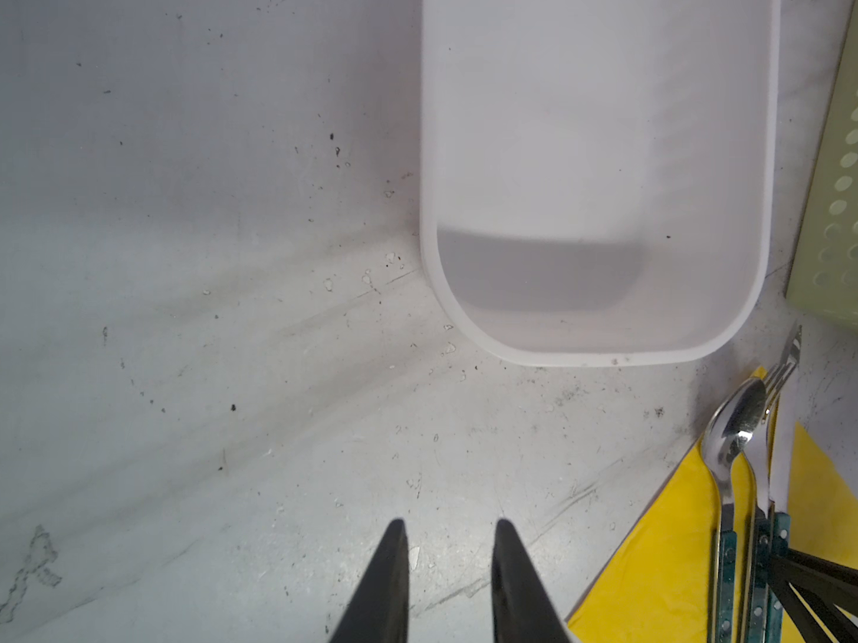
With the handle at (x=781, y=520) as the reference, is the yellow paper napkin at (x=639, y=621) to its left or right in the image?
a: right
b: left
b: left
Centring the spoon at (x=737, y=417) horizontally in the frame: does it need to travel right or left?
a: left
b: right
a: left
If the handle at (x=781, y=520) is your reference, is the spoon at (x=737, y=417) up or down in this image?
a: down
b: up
b: up
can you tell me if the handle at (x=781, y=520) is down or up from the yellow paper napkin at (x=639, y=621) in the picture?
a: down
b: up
b: up
